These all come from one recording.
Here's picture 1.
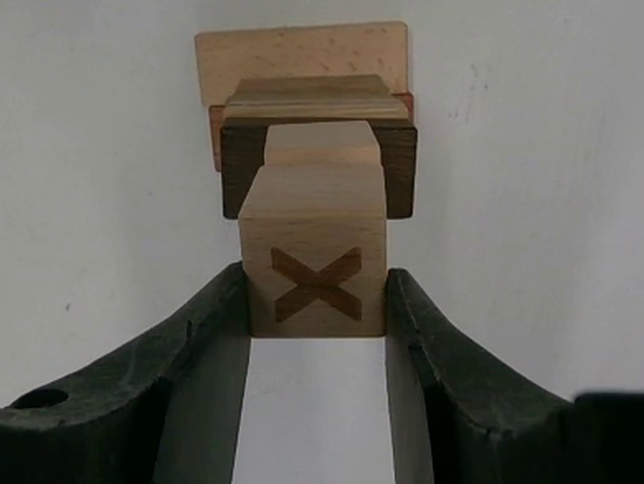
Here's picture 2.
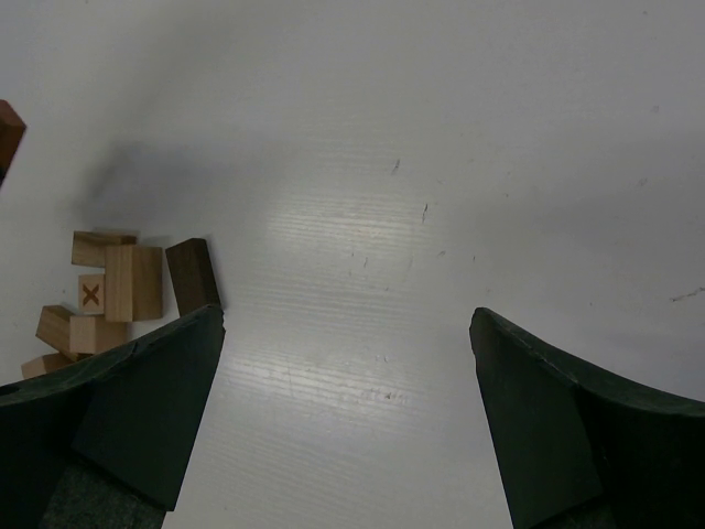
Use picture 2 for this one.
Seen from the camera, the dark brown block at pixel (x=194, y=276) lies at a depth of 32.5 centimeters.
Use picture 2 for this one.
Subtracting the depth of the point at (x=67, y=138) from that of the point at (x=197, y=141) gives -5.6 centimeters.
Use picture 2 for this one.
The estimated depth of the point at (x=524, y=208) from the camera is 25.7 centimeters.
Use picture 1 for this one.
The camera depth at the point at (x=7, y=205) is 30.8 centimeters.
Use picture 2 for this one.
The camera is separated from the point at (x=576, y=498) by 7.5 centimeters.
